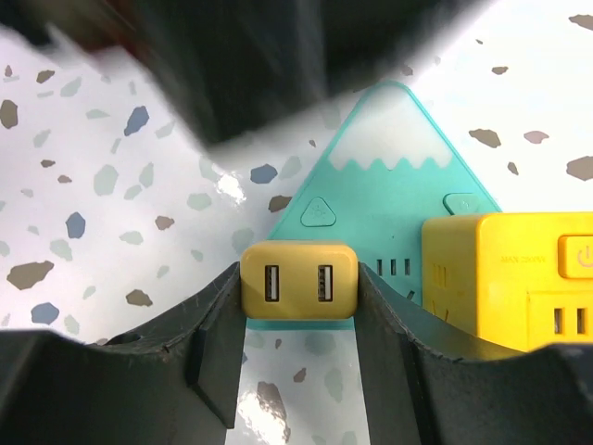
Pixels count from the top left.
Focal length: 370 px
Question: To give the yellow plug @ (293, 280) more sideways clearance from the yellow cube adapter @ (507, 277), which way should the yellow plug be slid in the image, right or left?
Answer: left

Question: In this photo, which way should my eyes move to go from the yellow plug to the yellow cube adapter, right or left?
Answer: right

